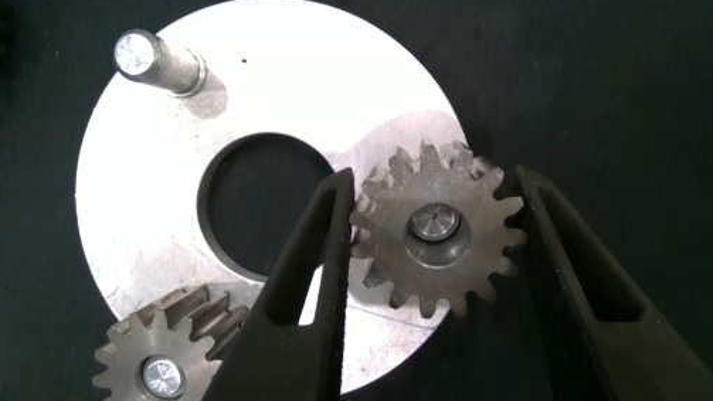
Which sits closer to the camera, the surface at <48, 143> or the seated gear located at <162, 373>, in this frame? Answer: The seated gear located at <162, 373>, it seems.
does the bare pin located at <155, 58> sit closer to the lens than the surface at <553, 371> does Answer: No
Find the distance between the surface at <685, 54> and the bare pin located at <155, 58>. Give it in mm. Answer: Straight line: 166 mm.
For this image, determine the depth of the surface at <624, 148>. Give it in mm. Answer: It's roughly 148 mm from the lens.
